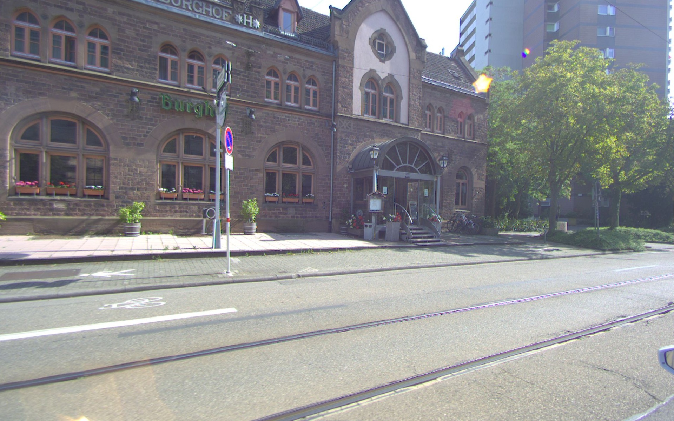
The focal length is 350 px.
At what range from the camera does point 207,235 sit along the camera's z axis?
12.6m

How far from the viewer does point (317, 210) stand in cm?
1589

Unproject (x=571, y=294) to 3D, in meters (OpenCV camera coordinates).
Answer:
(4.38, 1.48, 6.53)

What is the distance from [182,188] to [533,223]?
26706 millimetres

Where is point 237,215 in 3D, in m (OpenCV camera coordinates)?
(-4.18, 0.09, 14.09)

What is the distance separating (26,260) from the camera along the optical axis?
7.75 m

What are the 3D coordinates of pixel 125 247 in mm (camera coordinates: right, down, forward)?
(-5980, 913, 9672)

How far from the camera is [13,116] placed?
34.9ft

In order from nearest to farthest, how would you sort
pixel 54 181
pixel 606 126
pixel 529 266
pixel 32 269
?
pixel 32 269 < pixel 529 266 < pixel 54 181 < pixel 606 126

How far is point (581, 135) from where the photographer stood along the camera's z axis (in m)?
18.6

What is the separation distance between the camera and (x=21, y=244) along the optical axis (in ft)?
30.0

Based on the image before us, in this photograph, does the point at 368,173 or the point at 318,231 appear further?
the point at 318,231

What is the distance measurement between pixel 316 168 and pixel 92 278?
33.3ft

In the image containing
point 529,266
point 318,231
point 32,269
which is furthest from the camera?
point 318,231

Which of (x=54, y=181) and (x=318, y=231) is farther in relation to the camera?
(x=318, y=231)

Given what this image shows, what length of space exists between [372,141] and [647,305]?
1253 centimetres

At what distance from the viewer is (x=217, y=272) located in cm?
790

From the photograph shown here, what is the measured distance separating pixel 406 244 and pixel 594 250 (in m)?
9.17

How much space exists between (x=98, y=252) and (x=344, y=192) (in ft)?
32.5

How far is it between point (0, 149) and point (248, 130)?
7.68 m

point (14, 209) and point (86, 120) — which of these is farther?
point (86, 120)

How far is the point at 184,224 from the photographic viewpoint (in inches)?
514

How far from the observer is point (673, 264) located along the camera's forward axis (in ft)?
36.0
